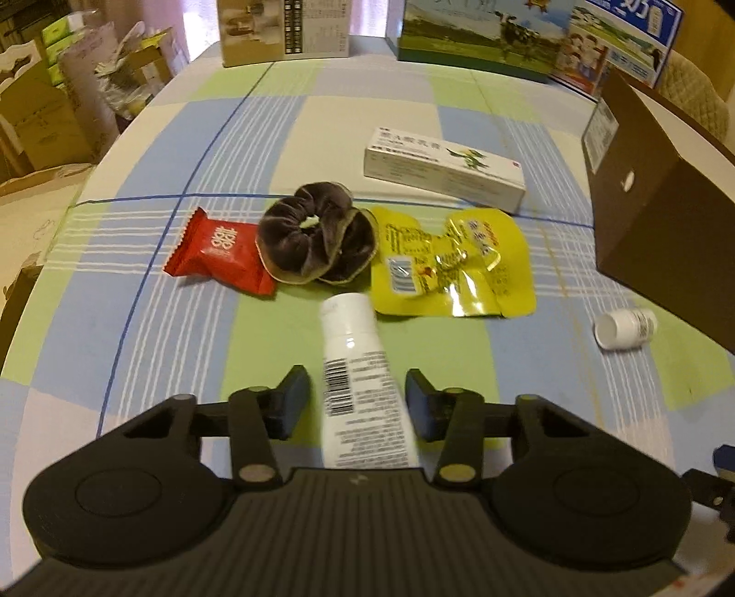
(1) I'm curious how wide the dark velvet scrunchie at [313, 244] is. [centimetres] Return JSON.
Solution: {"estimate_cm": 6.8}
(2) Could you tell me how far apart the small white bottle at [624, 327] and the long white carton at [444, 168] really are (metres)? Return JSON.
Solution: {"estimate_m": 0.170}
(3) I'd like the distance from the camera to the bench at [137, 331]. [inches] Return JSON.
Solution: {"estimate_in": 7.0}
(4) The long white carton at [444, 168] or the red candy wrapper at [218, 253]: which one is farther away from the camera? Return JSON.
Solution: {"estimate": "long white carton"}
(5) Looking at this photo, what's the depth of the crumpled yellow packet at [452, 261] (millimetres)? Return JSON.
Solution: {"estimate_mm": 200}
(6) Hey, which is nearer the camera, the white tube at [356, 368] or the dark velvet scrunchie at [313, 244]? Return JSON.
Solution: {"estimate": "white tube"}
